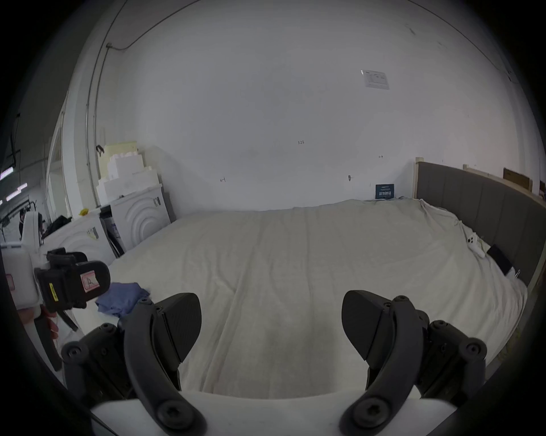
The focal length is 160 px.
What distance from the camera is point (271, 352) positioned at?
27.1cm

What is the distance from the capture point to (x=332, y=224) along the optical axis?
2.641 ft

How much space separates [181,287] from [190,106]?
137.8cm

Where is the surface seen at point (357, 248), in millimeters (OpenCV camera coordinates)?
(327, 118, 570)

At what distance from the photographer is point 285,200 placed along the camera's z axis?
1240mm

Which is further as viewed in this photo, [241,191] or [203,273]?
[241,191]

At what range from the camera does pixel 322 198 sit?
119.3 cm

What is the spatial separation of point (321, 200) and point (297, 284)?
34.09 inches

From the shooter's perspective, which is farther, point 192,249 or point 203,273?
point 192,249

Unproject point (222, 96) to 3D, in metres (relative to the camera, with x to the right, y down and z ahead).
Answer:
(-0.395, -0.957, 0.993)

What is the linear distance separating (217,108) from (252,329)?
4.581 feet

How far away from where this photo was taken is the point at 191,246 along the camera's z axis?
0.754 m

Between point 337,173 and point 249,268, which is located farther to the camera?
point 337,173

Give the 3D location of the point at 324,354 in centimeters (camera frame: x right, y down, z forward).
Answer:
(10.8, 28.5, 25.0)

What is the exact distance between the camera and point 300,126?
1.027m

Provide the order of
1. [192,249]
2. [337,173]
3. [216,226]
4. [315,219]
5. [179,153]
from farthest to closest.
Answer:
[179,153], [337,173], [216,226], [315,219], [192,249]

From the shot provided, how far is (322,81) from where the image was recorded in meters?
0.865

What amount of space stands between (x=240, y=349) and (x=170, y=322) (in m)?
0.328

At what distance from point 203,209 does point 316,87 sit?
1.380 meters

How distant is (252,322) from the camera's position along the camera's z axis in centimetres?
35.2

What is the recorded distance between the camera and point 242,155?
1162mm

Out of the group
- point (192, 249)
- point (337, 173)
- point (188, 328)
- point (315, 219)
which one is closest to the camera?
point (188, 328)

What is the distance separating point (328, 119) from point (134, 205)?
5.156 feet
